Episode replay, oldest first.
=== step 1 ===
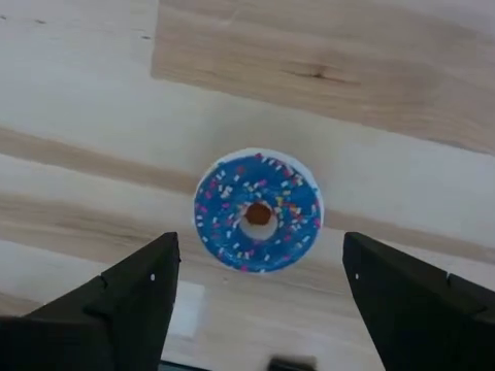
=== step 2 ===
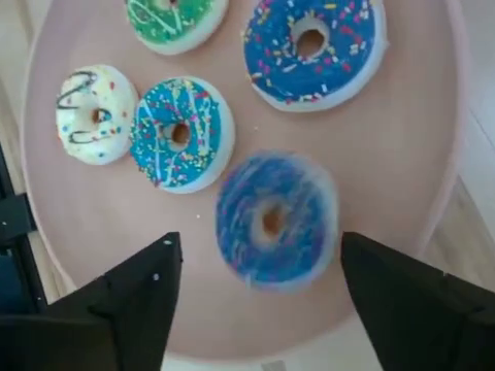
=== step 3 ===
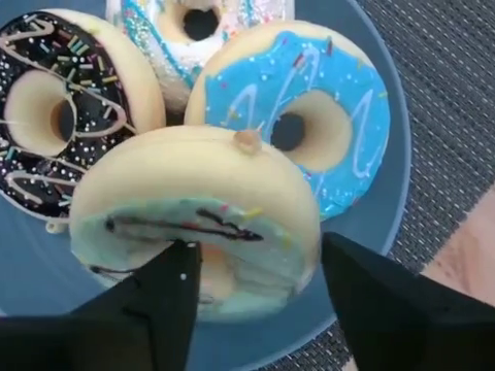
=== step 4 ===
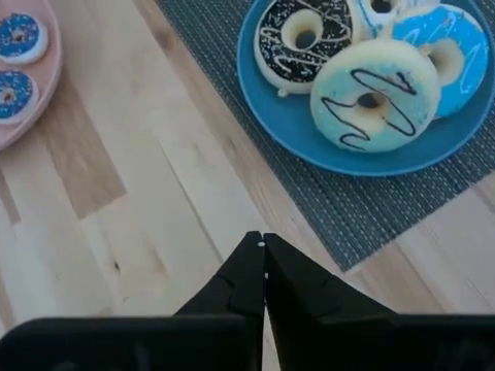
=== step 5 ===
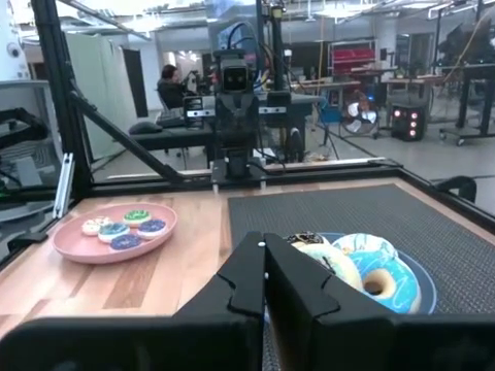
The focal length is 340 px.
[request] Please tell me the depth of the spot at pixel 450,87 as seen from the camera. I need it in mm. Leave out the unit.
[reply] 3947
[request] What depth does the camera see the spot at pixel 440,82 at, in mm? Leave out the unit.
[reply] 3938
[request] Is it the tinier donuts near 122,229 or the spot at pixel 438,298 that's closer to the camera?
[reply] spot at pixel 438,298
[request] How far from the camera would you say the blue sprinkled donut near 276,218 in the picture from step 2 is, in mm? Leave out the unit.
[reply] 118
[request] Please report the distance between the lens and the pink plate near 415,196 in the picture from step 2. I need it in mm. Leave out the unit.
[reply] 105
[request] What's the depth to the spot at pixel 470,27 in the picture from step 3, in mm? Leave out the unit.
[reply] 195
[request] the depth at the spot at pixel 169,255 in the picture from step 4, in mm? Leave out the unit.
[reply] 264
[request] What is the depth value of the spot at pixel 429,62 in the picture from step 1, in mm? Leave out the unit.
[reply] 117
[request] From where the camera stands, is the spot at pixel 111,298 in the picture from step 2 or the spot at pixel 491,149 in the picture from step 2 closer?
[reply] spot at pixel 111,298 in the picture from step 2
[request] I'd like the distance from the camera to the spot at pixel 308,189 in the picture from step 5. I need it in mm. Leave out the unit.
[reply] 735
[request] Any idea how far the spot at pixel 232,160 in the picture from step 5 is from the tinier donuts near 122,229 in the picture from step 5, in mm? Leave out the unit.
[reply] 310
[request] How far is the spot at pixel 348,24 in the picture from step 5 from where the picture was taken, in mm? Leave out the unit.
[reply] 3897
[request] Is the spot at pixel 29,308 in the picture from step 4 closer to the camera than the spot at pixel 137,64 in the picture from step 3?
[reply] no
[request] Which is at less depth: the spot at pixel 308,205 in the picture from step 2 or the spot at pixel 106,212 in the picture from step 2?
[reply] spot at pixel 308,205 in the picture from step 2
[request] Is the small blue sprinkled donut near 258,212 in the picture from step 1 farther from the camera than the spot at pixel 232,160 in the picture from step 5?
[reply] no
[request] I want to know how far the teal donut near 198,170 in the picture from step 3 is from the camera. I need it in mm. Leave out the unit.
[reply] 87
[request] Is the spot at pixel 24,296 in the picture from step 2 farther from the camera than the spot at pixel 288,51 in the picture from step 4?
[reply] no
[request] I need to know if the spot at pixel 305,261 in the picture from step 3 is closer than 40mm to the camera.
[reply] no
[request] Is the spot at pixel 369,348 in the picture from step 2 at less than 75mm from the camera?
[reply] no
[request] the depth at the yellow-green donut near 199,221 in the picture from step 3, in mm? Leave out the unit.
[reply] 91
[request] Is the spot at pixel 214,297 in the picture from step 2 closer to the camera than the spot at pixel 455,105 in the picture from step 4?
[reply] yes
